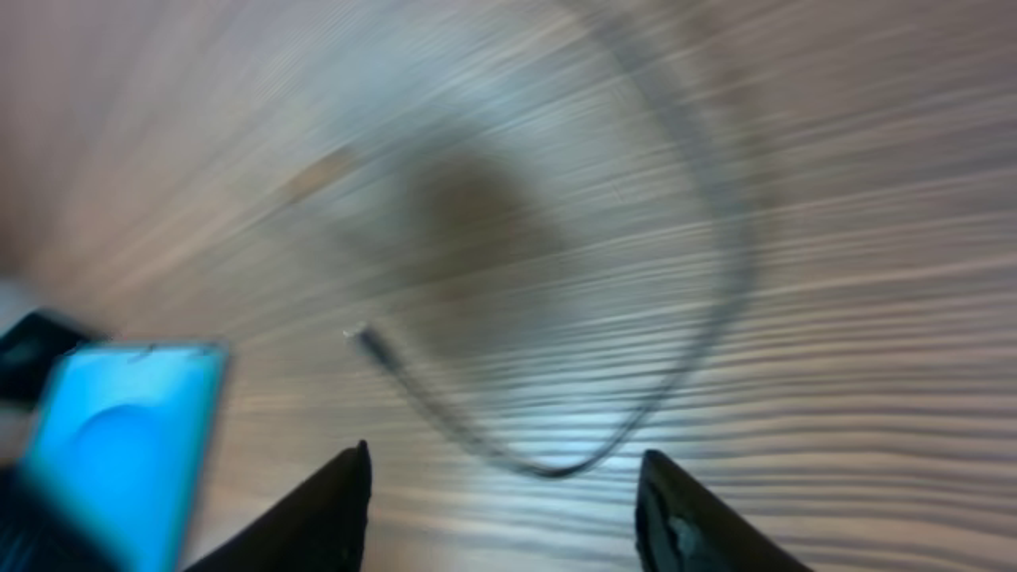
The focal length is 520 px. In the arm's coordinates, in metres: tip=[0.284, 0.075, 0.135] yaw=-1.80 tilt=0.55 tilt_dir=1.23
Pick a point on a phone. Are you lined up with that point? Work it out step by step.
Phone: pixel (112, 461)
Spot straight below the gripper: (691, 260)
Gap right in the picture ≈ -0.138 m
Gap up in the picture ≈ -0.048 m
Picture right, in the arm's axes = (cos(yaw), sin(yaw)) = (cos(-1.80), sin(-1.80)) = (-0.227, -0.974)
Picture up, in the arm's axes = (-sin(yaw), cos(yaw)) = (0.974, -0.227)
Move = gap right * picture right + gap up * picture up = -0.138 * (-0.227, -0.974) + (-0.048) * (0.974, -0.227) = (-0.015, 0.145) m
Target = tip + move = (0.284, 0.075) + (-0.015, 0.145) = (0.269, 0.220) m
Distance to move = sqrt((-0.015)^2 + 0.145^2) = 0.146 m
Lined up (within 0.02 m)? 0.146 >= 0.02, so no
